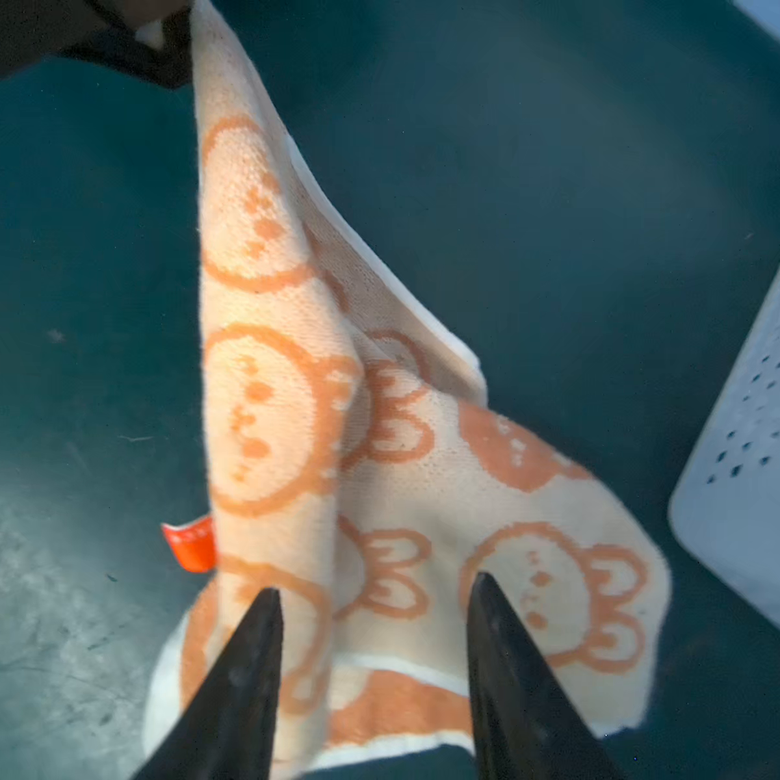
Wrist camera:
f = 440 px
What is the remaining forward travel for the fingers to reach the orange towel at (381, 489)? 5.3 centimeters
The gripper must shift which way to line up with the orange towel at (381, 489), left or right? right
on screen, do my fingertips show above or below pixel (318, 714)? above
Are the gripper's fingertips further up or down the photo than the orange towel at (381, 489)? down
